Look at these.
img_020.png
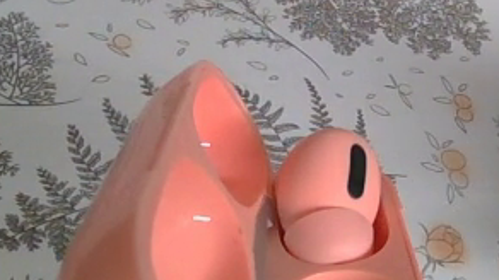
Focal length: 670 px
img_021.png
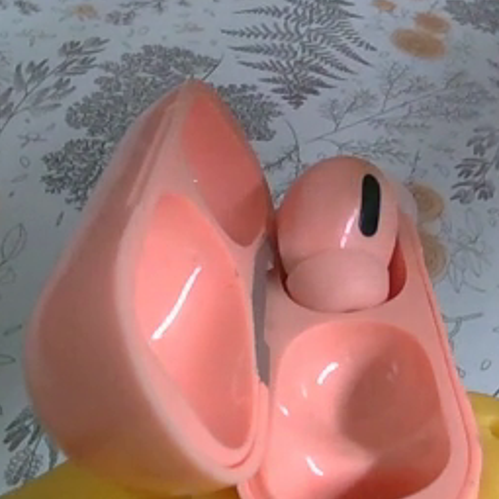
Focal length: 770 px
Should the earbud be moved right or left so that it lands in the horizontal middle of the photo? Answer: Left
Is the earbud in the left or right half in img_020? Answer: Right
